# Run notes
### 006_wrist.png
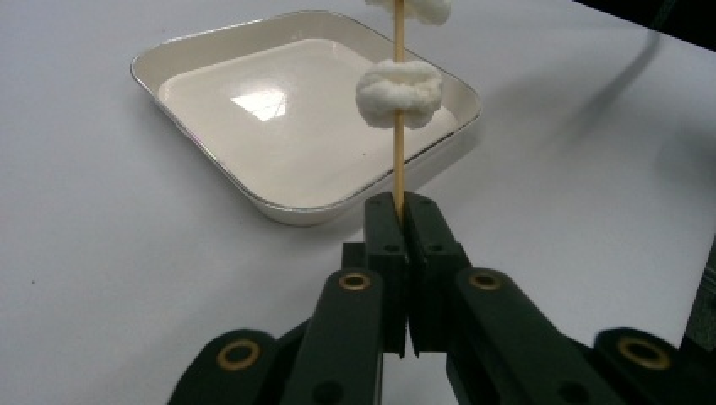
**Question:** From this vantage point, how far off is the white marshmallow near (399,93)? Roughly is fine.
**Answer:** Maybe 8 centimetres.

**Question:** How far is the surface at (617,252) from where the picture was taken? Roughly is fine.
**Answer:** Roughly 17 centimetres.

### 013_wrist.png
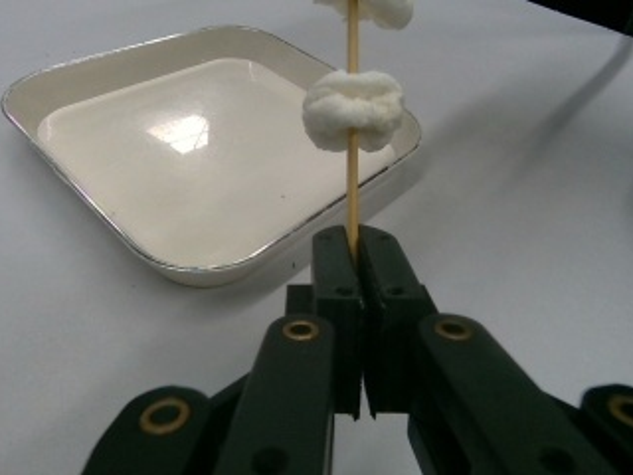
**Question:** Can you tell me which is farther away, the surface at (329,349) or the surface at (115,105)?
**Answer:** That's the surface at (115,105).

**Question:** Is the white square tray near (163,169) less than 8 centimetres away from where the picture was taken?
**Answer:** no

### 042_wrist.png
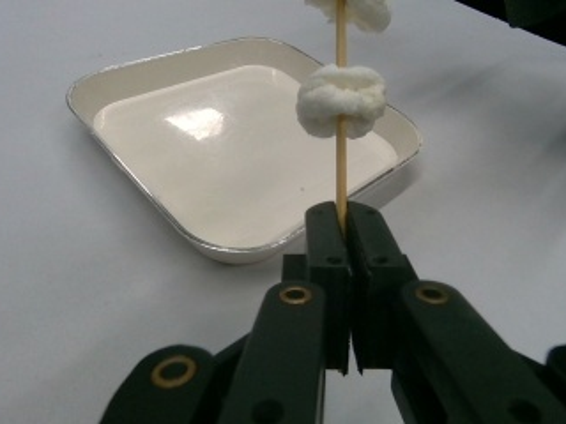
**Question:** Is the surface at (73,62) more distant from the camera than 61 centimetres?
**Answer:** no

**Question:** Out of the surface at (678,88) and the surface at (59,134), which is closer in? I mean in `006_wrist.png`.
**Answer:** Pretty sure it's the surface at (59,134).

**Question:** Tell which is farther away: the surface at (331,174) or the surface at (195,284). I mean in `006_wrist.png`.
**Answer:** It would be the surface at (331,174).

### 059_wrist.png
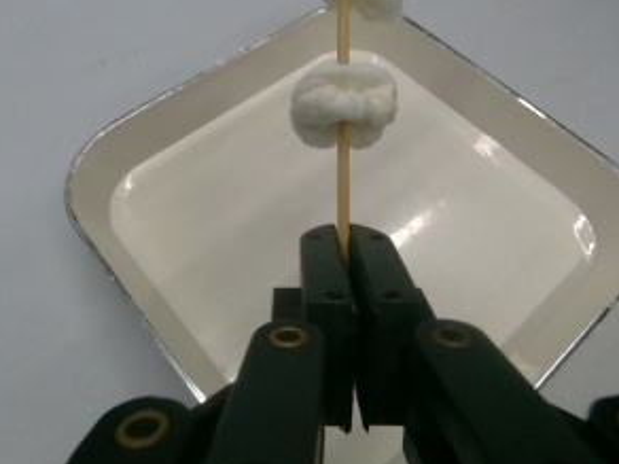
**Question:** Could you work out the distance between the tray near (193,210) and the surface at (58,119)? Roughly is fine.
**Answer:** Best guess: 7 centimetres.

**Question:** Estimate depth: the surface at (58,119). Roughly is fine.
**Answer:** Maybe 18 centimetres.

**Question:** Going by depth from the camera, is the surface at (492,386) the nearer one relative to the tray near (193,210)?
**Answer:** yes

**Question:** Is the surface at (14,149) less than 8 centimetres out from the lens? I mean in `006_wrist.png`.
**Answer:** no

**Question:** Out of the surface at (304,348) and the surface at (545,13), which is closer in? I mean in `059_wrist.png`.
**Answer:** The surface at (304,348) is in front.

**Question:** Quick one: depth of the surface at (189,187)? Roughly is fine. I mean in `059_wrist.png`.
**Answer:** About 17 centimetres.

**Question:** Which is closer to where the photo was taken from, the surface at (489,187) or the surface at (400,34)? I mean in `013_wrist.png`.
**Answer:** Looks like the surface at (489,187).

